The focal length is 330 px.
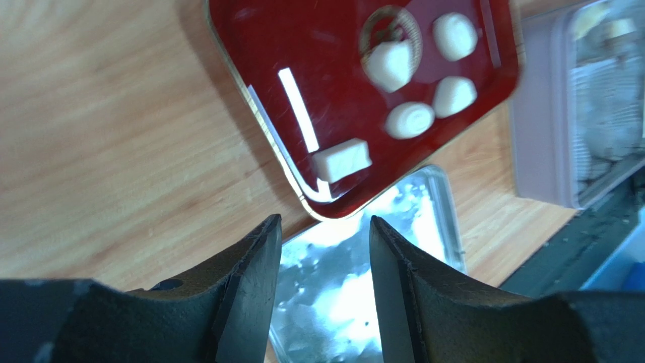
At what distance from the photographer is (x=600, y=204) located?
17.61 inches

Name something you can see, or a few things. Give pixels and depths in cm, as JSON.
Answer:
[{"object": "tray", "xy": [257, 45], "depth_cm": 19.7}]

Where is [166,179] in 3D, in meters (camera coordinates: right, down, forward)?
(-0.092, -0.003, 0.188)

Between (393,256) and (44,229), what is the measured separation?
0.18 m

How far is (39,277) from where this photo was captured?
16.7 centimetres

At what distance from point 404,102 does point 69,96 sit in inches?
8.37

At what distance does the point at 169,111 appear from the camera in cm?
18.2

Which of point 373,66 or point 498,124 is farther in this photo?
point 498,124

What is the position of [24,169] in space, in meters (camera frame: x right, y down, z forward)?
(-0.146, -0.007, 0.157)

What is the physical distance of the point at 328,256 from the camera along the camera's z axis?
0.25 metres

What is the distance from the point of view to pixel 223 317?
0.218ft

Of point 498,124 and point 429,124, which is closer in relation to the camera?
point 429,124

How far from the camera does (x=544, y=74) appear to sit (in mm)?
272

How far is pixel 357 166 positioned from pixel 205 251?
0.375 feet

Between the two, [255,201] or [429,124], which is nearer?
[255,201]

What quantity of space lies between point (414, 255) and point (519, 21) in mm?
309

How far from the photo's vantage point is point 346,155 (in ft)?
0.73

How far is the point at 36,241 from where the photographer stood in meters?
0.16
